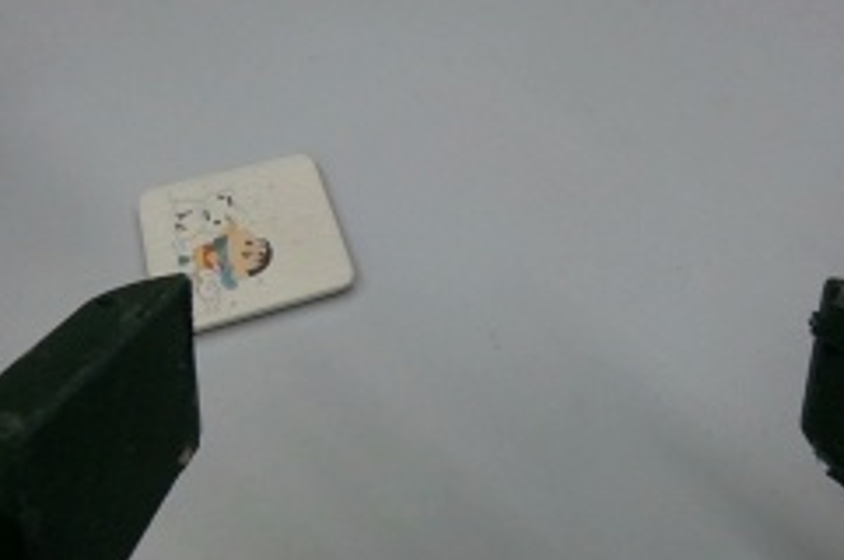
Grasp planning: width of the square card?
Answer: 5.8cm
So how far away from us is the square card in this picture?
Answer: 23.2cm
